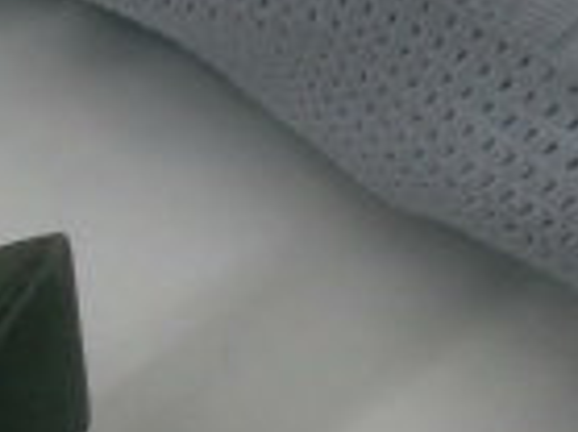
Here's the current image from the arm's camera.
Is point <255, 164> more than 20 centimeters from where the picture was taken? no
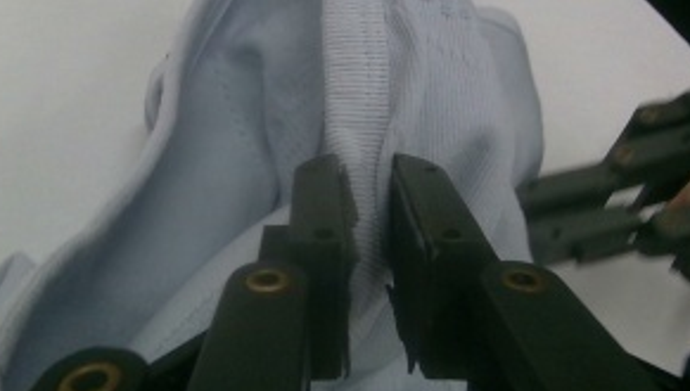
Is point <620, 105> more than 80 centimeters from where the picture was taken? no
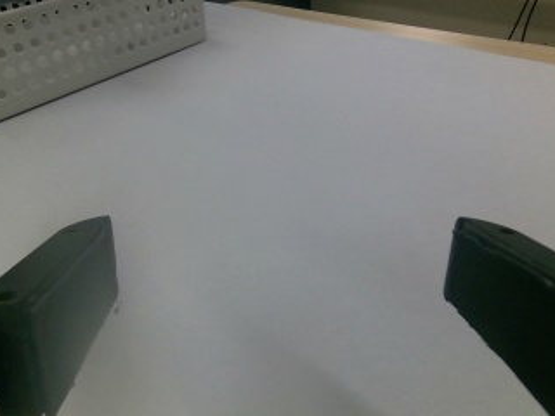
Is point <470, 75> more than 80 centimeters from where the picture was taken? no
